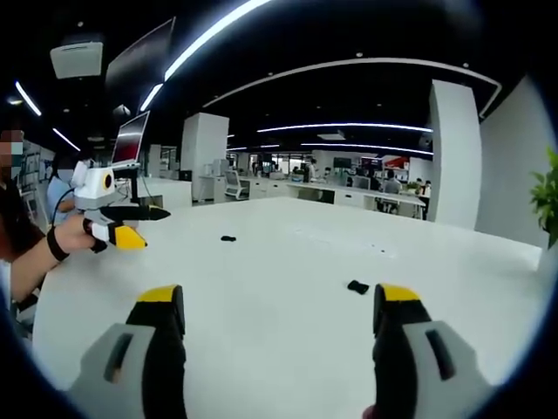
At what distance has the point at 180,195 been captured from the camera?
2018mm

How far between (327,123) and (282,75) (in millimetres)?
2170

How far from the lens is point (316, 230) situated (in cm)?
51.0

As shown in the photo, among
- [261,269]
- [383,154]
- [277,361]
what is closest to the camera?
[277,361]

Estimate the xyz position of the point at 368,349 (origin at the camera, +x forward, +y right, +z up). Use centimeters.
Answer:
(12.6, 8.9, -13.8)

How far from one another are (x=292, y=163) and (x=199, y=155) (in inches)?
99.37

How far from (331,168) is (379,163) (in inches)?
52.04

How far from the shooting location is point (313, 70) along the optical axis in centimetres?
240.3

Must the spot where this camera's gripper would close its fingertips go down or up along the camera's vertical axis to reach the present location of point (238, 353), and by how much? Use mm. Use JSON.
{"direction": "down", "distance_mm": 76}

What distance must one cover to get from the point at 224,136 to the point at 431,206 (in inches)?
201.42

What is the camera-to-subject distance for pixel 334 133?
4690 millimetres

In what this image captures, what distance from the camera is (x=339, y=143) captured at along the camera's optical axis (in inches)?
183.81

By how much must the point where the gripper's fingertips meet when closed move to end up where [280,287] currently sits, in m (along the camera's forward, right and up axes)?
(0.115, -0.008, -0.054)

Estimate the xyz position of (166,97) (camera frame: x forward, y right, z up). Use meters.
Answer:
(3.195, -2.638, 2.675)

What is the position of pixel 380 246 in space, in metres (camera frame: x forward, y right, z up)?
(0.397, 0.252, -0.090)

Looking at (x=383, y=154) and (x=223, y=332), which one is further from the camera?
(x=383, y=154)

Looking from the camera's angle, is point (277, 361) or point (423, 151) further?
point (423, 151)

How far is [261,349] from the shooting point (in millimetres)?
136

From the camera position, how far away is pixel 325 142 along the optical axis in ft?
15.335

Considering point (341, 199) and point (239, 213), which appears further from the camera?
point (341, 199)

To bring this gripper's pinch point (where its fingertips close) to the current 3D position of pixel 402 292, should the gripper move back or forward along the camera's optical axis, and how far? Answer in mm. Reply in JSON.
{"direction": "back", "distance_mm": 43}

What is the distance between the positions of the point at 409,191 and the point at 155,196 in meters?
5.089

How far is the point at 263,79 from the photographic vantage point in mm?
2825

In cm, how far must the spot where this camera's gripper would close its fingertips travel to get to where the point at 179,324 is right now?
8.4

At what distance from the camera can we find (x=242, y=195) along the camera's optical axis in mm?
3623

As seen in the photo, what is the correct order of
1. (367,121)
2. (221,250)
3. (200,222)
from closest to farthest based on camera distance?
(221,250)
(200,222)
(367,121)

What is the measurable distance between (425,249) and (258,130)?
525.9cm
